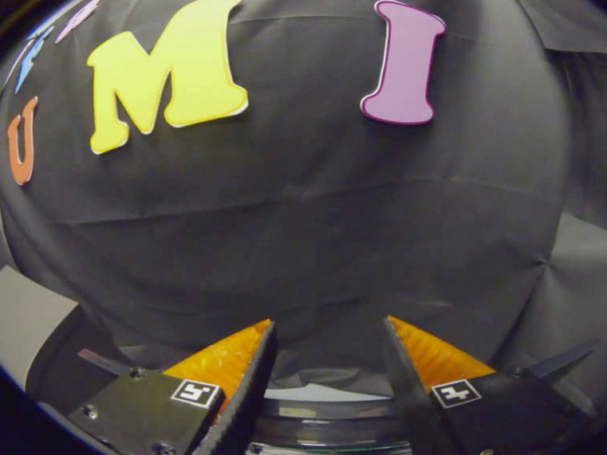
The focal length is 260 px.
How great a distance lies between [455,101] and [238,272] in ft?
1.967

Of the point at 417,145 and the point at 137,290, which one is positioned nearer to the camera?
the point at 417,145

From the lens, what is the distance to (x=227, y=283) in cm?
58.3

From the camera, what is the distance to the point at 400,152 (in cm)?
41.8

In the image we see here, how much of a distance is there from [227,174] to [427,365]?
43.7 cm

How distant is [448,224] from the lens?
1.533 ft

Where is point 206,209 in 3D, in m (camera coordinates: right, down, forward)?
(-0.190, -0.040, 0.479)

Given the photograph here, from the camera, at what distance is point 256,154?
417 millimetres

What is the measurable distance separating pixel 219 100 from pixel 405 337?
0.421m

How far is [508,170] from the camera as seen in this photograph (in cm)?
34.9

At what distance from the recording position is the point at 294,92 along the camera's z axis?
13.92 inches

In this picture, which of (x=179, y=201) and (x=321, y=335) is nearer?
(x=179, y=201)

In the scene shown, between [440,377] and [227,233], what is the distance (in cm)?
48.7

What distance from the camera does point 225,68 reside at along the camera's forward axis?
0.313 meters

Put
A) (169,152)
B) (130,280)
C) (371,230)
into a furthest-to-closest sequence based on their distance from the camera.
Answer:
(130,280) → (371,230) → (169,152)

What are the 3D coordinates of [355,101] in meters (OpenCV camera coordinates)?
(0.079, -0.236, 0.365)

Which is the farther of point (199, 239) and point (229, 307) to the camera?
point (229, 307)

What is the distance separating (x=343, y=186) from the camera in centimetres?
45.7

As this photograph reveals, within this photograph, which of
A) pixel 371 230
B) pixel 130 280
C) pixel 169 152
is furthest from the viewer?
pixel 130 280

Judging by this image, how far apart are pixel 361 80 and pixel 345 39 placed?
0.092 meters

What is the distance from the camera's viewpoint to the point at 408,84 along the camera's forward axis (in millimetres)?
333

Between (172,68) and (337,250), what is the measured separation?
52.1 centimetres

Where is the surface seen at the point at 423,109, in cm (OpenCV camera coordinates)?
(19.9, -23.5, 36.2)
